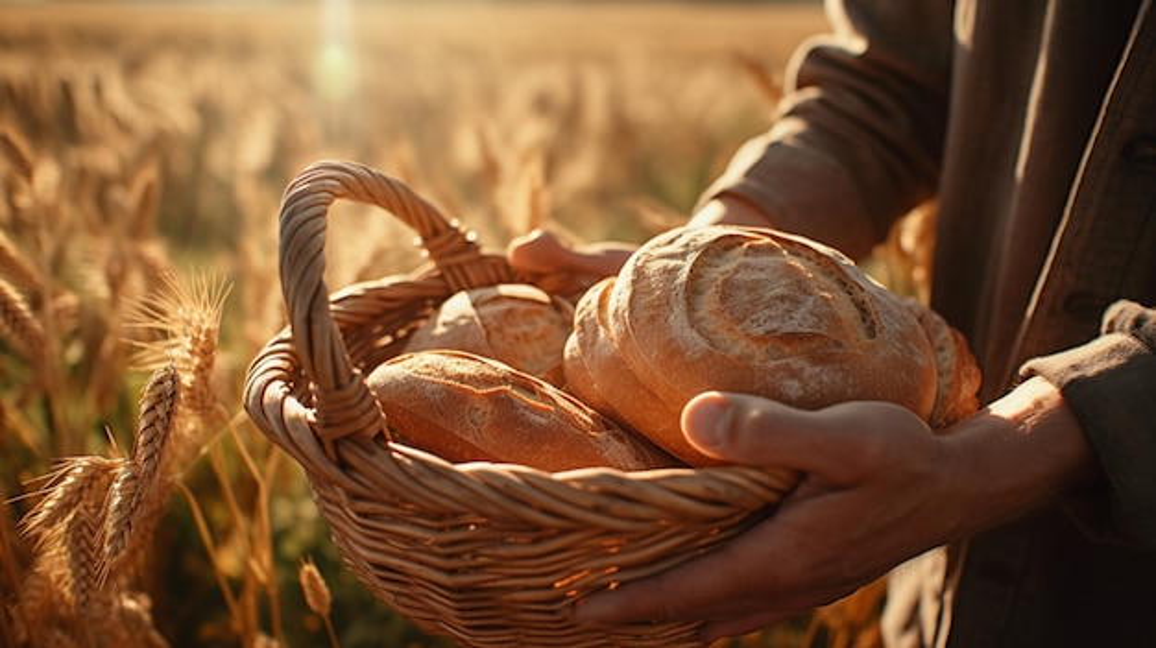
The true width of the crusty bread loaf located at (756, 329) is 12 cm.
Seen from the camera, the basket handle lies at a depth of 55 cm.
